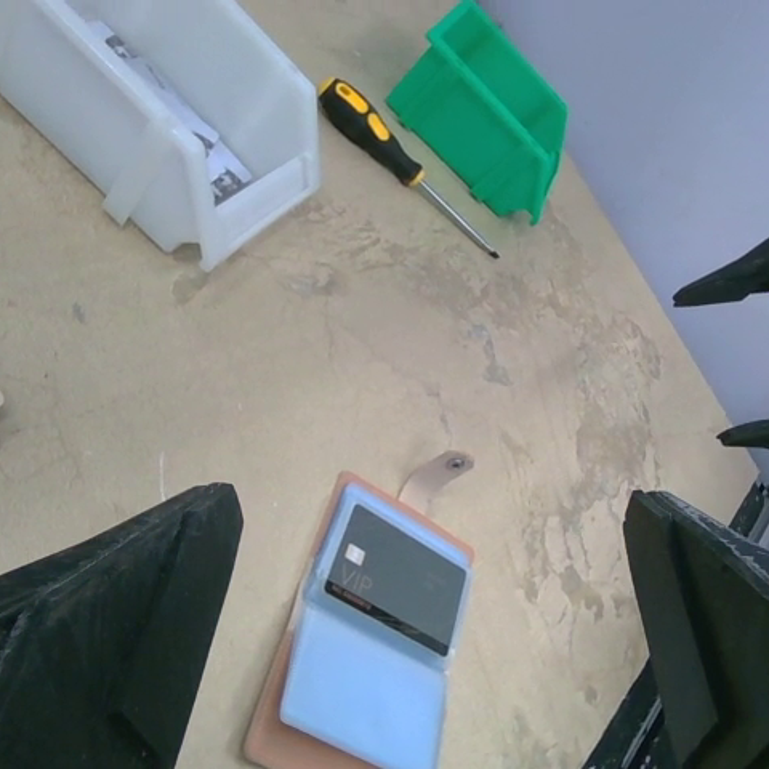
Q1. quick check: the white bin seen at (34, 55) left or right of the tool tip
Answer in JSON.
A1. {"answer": "left"}

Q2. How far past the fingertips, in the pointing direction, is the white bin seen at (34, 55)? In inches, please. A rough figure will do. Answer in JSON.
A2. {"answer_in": 10}

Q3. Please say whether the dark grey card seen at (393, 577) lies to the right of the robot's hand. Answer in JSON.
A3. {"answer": false}

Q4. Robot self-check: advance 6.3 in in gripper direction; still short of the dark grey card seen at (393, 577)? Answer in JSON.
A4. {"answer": false}

